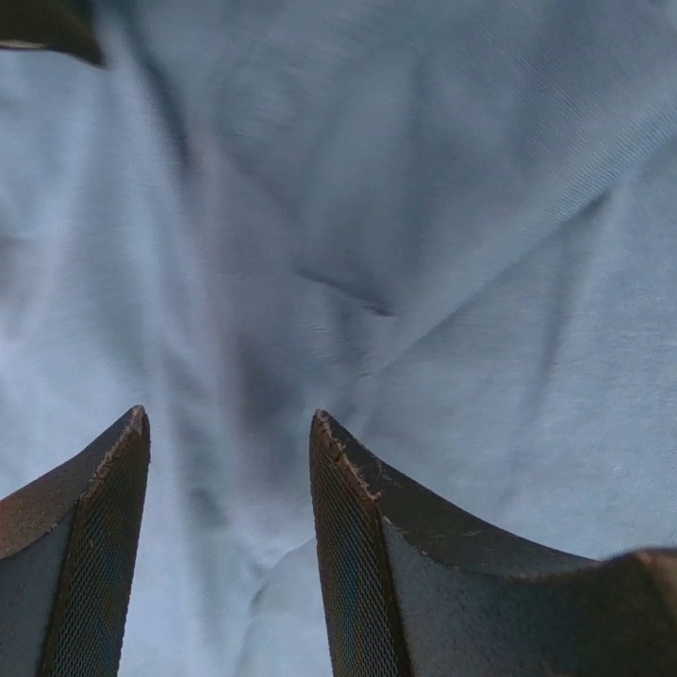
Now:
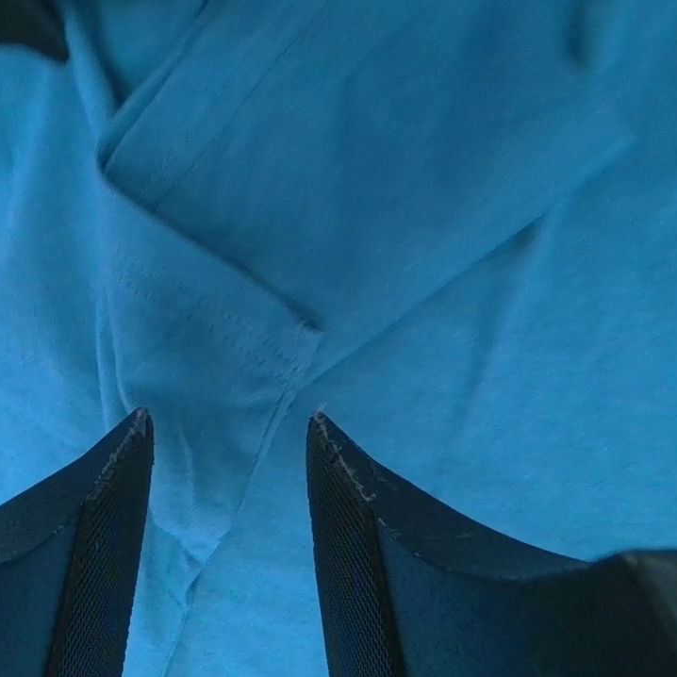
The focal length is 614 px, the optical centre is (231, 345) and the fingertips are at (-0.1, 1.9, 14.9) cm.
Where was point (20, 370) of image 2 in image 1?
[75, 375]
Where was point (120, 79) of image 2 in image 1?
[164, 76]
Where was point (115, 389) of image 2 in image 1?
[170, 391]
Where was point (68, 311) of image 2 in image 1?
[120, 313]
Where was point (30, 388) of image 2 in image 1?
[86, 394]
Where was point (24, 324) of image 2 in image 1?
[77, 328]
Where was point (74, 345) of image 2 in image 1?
[127, 348]
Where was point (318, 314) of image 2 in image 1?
[382, 301]
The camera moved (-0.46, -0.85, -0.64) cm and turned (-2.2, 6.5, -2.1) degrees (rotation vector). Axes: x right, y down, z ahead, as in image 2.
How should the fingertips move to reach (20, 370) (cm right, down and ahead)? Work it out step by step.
In image 1: (75, 375)
Lens distortion: small
Corrected for the turn = (75, 375) rotated by (2.2, -6.5, 2.1) degrees = (-2, 345)
Shift in y = 345 - 370 = -25 px
Pixels from centre = 345 - 345 = 0 px
Depth = (focal length * move down - pixels from centre * move ahead) / shift = (614 * (-0.85) - 0 * (-0.64)) / (-25) = (-521.9 - 0) / (-25) = -521.9 / (-25) = 20.9 cm
Right of the camera = (x - centre x) * depth / focal length = (20 - 231) * 20.9 / 614 = -7.2 cm
Down from the camera = (y - centre y) * depth / focal length = (370 - 345) * 20.9 / 614 = 0.9 cm
From the fingertips = (right, down, depth) - fingertips = (-7.2, 0.9, 20.9) - (-0.1, 1.9, 14.9) = (-7.1, -1.0, 6.0) cm
Between the fingers? no
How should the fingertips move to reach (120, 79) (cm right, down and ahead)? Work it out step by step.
In image 1: (164, 76)
Lens distortion: small
Corrected for the turn = (164, 76) rotated by (2.2, -6.5, 2.1) degrees = (101, 38)
Shift in y = 38 - 79 = -41 px
Pixels from centre = 38 - 345 = -307 px
Depth = (focal length * move down - pixels from centre * move ahead) / shift = (614 * (-0.85) - (-307) * (-0.64)) / (-41) = (-521.9 - 196.48) / (-41) = -718.38 / (-41) = 17.5 cm
Right of the camera = (x - centre x) * depth / focal length = (120 - 231) * 17.5 / 614 = -3.2 cm
Down from the camera = (y - centre y) * depth / focal length = (79 - 345) * 17.5 / 614 = -7.6 cm
From the fingertips = (right, down, depth) - fingertips = (-3.2, -7.6, 17.5) - (-0.1, 1.9, 14.9) = (-3.1, -9.5, 2.6) cm
Between the fingers? no
